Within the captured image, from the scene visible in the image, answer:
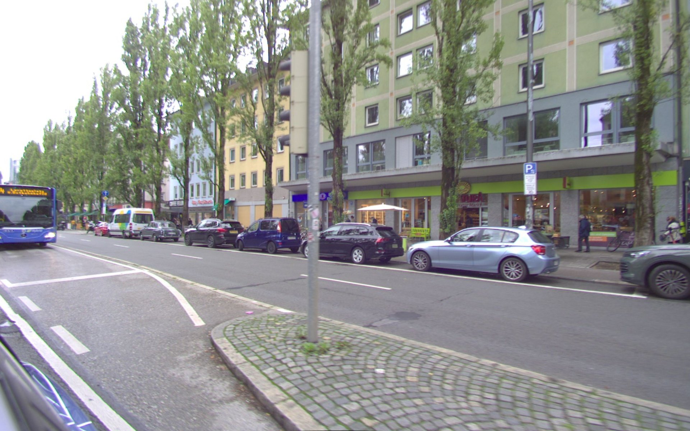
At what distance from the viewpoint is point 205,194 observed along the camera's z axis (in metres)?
45.3

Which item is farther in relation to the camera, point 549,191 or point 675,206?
point 549,191

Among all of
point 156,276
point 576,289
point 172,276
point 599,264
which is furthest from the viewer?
point 599,264

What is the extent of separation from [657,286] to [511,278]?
282 cm

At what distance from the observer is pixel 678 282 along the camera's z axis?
7.17 m

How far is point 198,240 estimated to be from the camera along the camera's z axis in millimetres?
20876

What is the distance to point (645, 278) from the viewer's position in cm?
755

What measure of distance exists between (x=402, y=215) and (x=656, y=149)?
48.3 feet

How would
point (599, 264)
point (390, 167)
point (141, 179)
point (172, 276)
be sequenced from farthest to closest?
point (141, 179) → point (390, 167) → point (599, 264) → point (172, 276)

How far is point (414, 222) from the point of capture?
98.9ft

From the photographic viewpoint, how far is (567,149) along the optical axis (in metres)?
17.9

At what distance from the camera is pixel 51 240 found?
17439 millimetres

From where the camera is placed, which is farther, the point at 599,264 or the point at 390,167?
the point at 390,167

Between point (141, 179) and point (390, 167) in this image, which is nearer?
point (390, 167)

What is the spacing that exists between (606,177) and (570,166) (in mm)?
1548

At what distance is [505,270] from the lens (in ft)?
30.6

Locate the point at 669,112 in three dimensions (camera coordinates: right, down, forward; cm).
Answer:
(1407, -421, 1528)

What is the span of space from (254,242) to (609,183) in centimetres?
1701

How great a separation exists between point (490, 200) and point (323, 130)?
18.7m

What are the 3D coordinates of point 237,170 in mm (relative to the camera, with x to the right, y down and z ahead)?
(-11404, -4683, 39779)

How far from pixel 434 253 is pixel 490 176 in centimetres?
1177

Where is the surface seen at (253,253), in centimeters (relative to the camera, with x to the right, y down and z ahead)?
(-430, 191, 1786)

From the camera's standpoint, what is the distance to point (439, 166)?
814 inches
